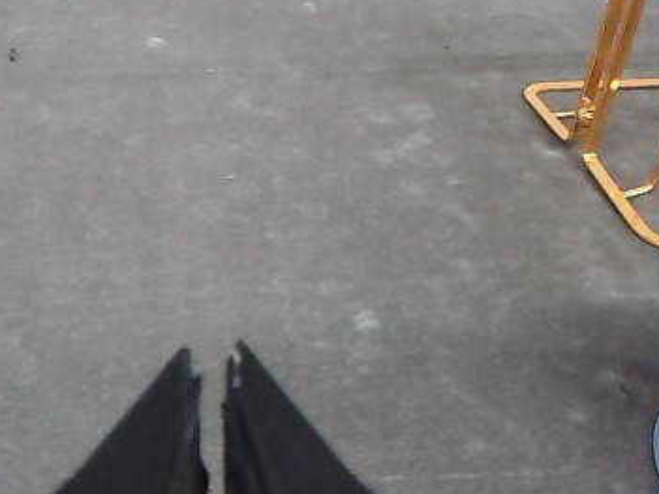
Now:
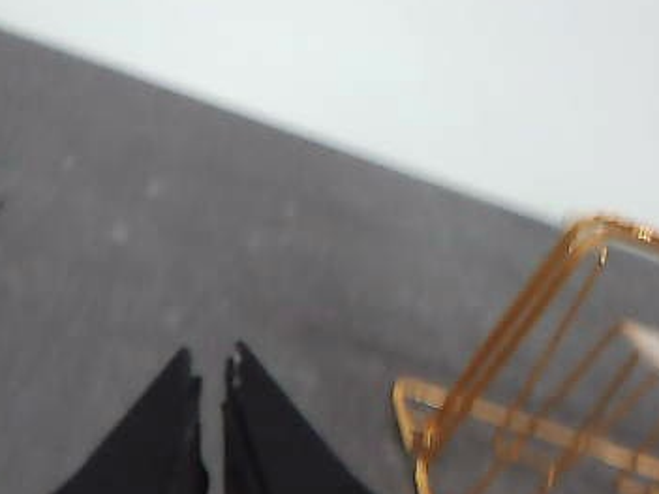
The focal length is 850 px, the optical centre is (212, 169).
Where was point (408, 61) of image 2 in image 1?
out of view
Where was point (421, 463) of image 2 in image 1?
[587, 148]
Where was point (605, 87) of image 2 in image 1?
out of view
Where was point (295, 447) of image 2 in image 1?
on the gripper
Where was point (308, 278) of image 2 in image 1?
[385, 20]
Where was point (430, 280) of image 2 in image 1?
out of view
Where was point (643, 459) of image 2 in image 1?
out of view
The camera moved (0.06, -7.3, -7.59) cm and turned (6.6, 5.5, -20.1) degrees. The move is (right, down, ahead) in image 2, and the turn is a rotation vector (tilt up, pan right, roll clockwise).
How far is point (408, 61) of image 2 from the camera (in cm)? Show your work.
In image 1: out of view, so can't triangulate
Depth: about 75.5 cm
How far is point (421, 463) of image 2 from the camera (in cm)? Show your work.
In image 1: (587, 148)
Lens distortion: small
Corrected for the turn = (587, 148) rotated by (-6.6, -5.5, 20.1) degrees = (467, 357)
Disparity in y = 357 - 463 = -106 px
Pixels from centre = 357 - 169 = 188 px
Depth = (focal length * move down - pixels from centre * move ahead) / disparity = (850 * (-7.3) - 188 * (-7.59)) / (-106) = (-6205 - (-1426.92)) / (-106) = -4778.08 / (-106) = 45.1 cm
